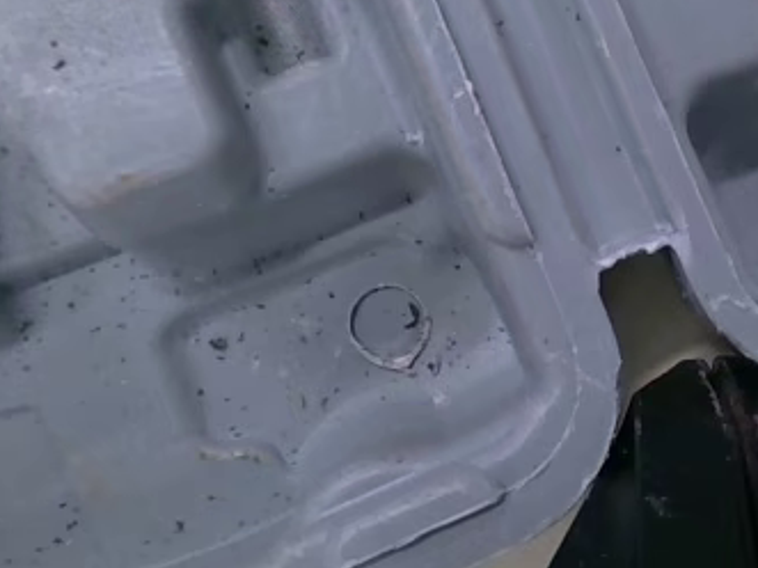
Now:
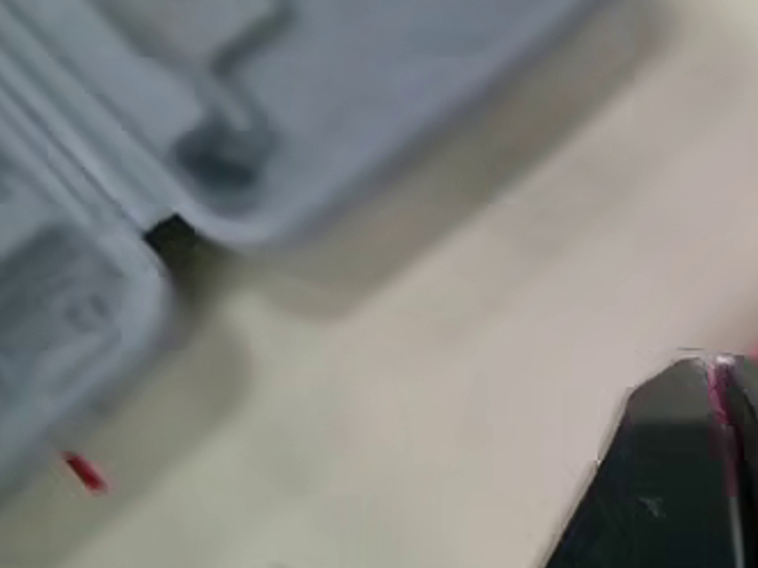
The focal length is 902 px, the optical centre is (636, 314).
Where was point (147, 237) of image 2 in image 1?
moved
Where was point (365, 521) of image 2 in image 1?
out of view
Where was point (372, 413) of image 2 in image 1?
out of view
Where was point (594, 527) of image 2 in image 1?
on the gripper
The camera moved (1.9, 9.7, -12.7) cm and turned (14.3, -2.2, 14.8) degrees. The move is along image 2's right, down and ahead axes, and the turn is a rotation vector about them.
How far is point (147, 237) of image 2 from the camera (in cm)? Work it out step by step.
Same point in image 1: it moved, so can't triangulate
Depth ~ 18.1 cm
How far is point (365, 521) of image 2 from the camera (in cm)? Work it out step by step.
Same point in image 1: out of view, so can't triangulate
Depth ~ 18.1 cm
